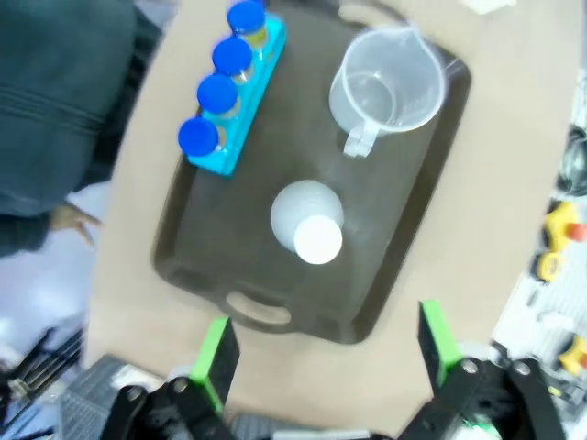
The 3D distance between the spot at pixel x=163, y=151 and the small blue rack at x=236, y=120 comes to 121 mm.
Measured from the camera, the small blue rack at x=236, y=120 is 317 mm away.
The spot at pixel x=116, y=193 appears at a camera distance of 386 mm.
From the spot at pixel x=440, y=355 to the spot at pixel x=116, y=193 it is 408 mm.
